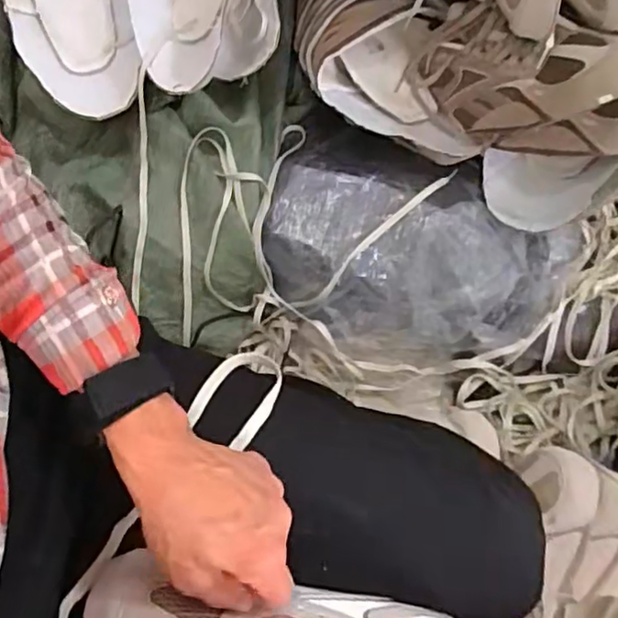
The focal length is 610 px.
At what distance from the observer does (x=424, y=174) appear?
69.2 cm

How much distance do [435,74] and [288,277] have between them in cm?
27.9

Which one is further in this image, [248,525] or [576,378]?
[576,378]

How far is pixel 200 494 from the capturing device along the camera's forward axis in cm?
31.8

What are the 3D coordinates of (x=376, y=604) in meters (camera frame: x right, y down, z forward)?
(0.036, 0.173, 0.391)

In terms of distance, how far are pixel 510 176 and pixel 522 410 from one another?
0.288 metres

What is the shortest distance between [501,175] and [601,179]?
0.096m

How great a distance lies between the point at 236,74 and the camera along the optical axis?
64.8 centimetres

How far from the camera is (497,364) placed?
78.5cm

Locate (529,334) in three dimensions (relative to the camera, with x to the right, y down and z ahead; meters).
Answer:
(0.255, 0.024, 0.771)

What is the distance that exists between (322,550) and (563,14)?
20.55 inches

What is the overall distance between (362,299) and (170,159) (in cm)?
27.5

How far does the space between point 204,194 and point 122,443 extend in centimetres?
42.4

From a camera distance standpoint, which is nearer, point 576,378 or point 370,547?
point 370,547

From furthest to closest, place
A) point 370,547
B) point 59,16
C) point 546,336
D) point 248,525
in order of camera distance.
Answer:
1. point 546,336
2. point 59,16
3. point 370,547
4. point 248,525

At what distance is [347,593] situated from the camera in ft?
1.304

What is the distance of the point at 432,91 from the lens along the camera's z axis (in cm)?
69.4

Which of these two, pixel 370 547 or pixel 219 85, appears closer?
pixel 370 547

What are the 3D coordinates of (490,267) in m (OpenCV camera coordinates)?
(0.201, -0.052, 0.725)

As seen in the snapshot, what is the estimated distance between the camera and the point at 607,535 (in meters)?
0.673

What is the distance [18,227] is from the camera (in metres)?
0.300

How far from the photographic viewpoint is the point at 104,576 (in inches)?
14.71

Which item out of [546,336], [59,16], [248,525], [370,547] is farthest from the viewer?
[546,336]
